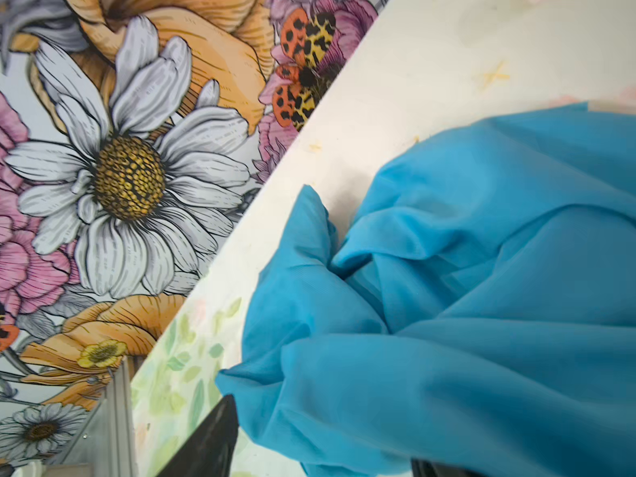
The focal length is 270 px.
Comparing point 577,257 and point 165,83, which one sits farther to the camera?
point 165,83

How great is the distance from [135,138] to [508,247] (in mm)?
394

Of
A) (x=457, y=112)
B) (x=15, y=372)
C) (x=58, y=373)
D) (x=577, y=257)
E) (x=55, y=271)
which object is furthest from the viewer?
(x=58, y=373)

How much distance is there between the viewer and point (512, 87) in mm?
225

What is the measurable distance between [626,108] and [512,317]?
0.173 meters

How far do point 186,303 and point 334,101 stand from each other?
346 mm

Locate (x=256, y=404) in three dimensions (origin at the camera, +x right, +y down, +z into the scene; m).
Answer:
(-0.039, 0.100, 0.170)

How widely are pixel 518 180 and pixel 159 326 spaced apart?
541 mm

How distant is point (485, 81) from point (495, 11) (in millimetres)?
76

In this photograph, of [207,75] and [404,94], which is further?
[207,75]

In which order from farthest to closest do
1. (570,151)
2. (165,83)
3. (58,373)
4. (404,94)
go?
(58,373) → (165,83) → (404,94) → (570,151)

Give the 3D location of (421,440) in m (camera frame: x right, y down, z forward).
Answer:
(0.029, 0.054, 0.074)

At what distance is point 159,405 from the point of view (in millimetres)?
363

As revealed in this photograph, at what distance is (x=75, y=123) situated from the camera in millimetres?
305

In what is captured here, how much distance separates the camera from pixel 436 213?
0.153 m

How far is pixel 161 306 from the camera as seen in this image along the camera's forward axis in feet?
1.518

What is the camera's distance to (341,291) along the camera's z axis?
0.172 metres

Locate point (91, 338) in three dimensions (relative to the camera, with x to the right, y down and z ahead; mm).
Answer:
(-353, 146, 421)

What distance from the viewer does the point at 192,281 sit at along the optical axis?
472 mm

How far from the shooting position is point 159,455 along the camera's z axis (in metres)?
0.328

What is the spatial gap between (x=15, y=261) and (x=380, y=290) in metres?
0.434

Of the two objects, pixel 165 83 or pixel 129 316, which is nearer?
pixel 165 83

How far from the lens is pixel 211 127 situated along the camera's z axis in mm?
379
